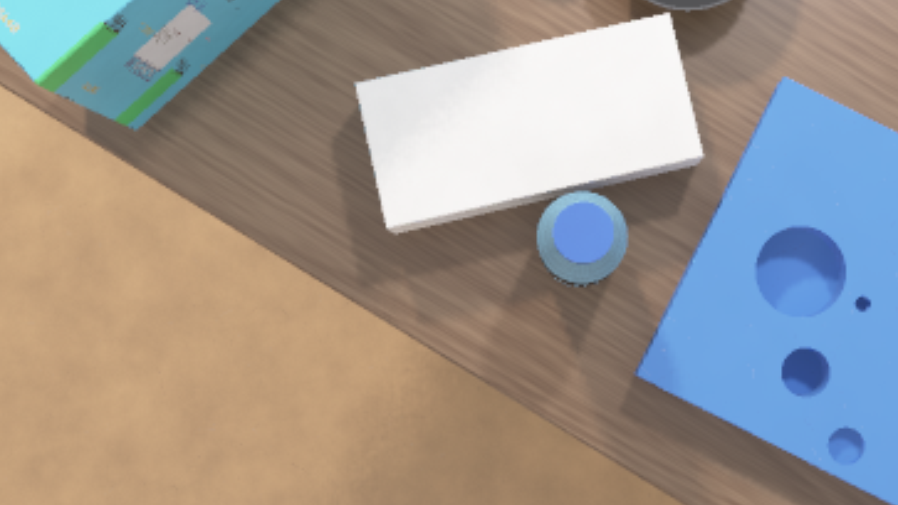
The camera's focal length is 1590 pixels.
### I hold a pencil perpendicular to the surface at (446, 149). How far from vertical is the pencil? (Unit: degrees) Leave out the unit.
0

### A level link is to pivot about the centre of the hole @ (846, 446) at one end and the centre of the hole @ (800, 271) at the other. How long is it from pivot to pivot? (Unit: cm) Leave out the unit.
10.0

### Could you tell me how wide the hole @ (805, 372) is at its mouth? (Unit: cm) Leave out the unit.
2.8

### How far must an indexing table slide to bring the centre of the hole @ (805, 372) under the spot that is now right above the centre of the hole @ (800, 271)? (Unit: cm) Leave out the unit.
5.6

